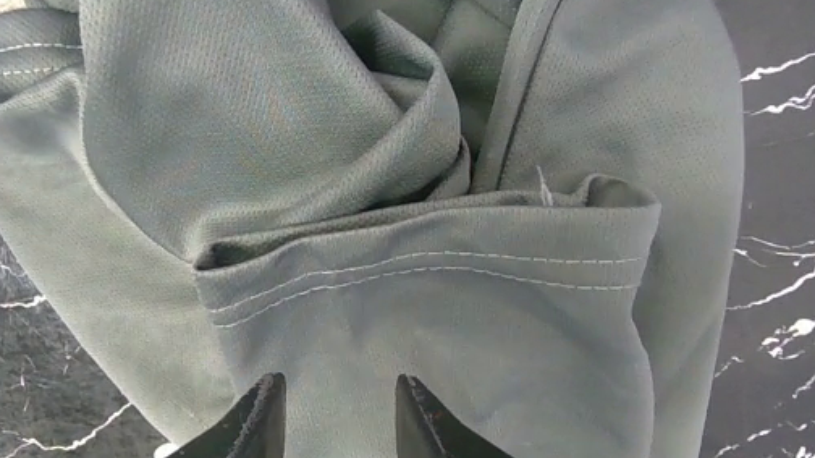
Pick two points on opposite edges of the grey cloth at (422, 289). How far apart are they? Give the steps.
True size ≈ 22.7 cm
Edge pixels: (42, 289), (725, 289)
Size in the image = 725 − 42 = 683 px
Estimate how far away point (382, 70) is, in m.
0.162
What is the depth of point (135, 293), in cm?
21.8
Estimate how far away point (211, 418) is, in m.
0.230
